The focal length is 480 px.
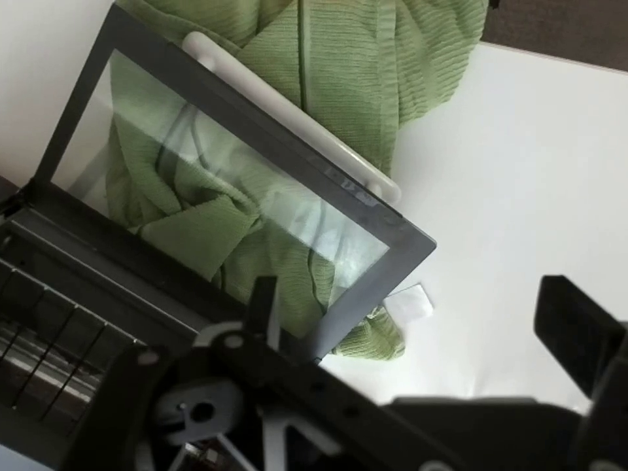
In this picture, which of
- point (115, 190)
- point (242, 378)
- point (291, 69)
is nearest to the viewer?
point (242, 378)

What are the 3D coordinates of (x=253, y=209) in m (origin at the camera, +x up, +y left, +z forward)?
(0.021, 0.048, 0.378)

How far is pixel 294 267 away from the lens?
0.406 metres

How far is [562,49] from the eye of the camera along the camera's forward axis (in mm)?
1039

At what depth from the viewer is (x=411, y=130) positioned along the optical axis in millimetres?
404

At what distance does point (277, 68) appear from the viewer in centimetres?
35.5

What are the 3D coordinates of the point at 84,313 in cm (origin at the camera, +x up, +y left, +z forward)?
(-6.3, 18.4, 38.7)

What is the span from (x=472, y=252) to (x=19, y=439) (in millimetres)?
365

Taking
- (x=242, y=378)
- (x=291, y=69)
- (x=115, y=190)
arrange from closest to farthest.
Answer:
(x=242, y=378)
(x=291, y=69)
(x=115, y=190)

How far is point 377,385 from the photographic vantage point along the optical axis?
48.6 cm

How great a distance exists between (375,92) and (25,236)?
11.53 inches

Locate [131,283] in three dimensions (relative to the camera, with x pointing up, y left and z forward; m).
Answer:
(-0.039, 0.148, 0.389)

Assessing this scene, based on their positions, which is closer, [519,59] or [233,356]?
[233,356]

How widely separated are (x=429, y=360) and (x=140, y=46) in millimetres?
374

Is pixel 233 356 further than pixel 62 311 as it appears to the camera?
No

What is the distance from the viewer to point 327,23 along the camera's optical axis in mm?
343

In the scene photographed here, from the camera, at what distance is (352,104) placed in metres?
0.370

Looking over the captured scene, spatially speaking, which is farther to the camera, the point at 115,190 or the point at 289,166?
the point at 115,190

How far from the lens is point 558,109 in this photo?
39.8 cm

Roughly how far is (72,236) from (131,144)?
0.097m

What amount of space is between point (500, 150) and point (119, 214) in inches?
12.85

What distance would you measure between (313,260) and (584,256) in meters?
0.253

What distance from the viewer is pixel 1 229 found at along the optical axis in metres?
0.371
